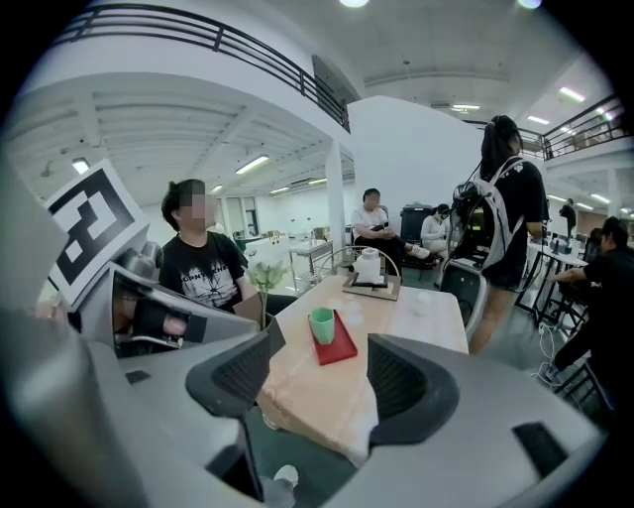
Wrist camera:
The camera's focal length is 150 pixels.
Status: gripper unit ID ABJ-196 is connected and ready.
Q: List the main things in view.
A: People, table, cup, red tray, plant, backpack, chairs, railings, ceiling lights
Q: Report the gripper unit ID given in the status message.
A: The gripper unit ID is ABJ-196.
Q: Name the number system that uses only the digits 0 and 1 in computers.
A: Binary
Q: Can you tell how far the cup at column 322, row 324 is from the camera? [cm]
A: 35 cm
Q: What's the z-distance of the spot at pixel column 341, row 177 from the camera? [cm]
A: 256 cm
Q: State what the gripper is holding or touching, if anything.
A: Nothing
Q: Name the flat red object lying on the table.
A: It is a red tray.
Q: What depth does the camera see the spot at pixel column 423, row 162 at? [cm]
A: 222 cm
